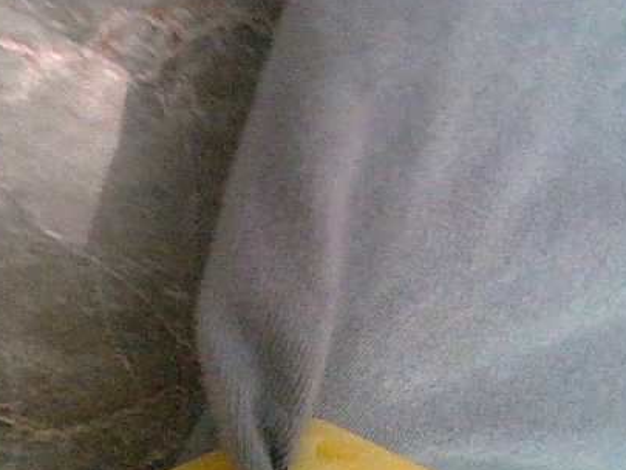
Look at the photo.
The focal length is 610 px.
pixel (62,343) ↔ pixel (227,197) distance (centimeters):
3.1
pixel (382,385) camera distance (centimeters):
11.2
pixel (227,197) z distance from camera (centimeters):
9.0
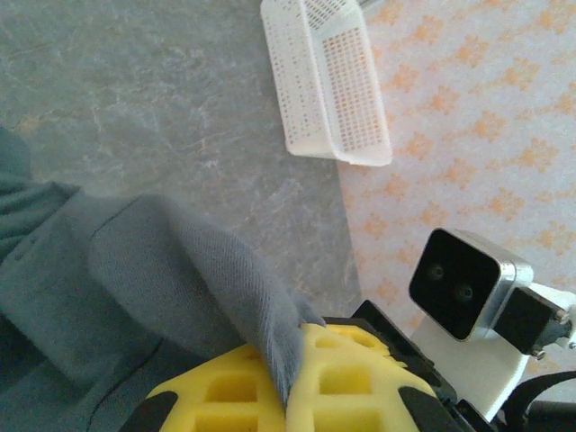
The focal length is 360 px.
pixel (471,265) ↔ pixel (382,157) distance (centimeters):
56.9
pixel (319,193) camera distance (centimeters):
66.9
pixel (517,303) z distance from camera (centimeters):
14.3
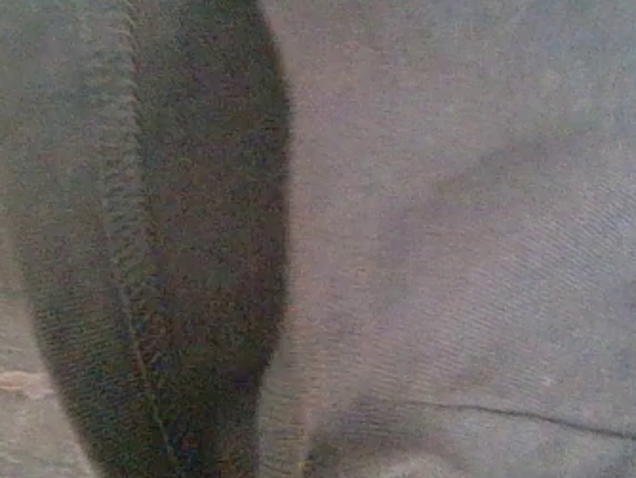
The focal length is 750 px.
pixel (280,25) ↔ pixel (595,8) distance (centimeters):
4.6
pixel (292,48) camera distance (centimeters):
10.4
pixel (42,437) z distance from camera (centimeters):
12.3
